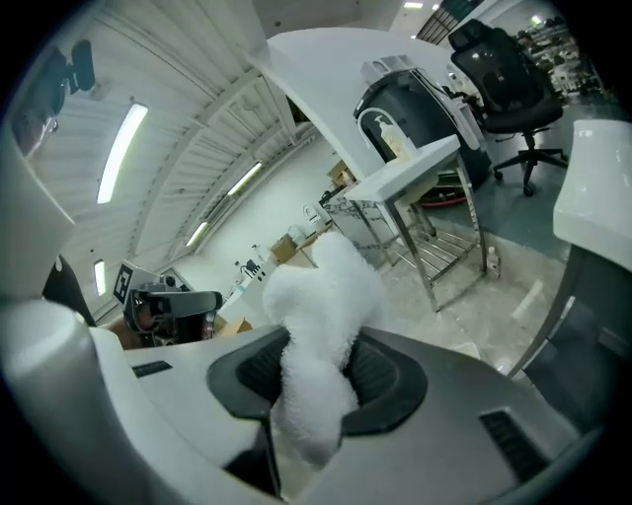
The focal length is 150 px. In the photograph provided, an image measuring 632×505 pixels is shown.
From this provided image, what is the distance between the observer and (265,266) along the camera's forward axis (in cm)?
306.2

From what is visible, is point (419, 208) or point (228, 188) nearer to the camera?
point (419, 208)

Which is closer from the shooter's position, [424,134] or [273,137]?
[424,134]

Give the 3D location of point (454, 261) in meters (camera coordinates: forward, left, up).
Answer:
(0.622, -0.721, -0.056)

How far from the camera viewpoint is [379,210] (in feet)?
4.834

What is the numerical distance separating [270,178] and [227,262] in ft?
11.862

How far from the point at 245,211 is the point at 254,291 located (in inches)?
138.99

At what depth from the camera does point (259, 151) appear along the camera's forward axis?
10.198ft

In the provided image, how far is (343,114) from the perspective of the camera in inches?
40.75

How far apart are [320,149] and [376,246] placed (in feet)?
13.927

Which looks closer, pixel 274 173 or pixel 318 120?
pixel 318 120

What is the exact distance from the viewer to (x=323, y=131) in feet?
4.028

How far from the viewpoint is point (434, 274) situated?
0.922 metres

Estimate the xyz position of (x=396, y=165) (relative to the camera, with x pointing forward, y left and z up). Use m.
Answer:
(0.763, -0.473, 0.519)

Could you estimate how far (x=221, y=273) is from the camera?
5477 mm

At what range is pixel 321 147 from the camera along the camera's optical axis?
425.8 cm

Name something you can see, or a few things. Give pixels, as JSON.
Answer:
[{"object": "towel", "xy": [323, 297]}]

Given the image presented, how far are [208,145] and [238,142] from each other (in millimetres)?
750
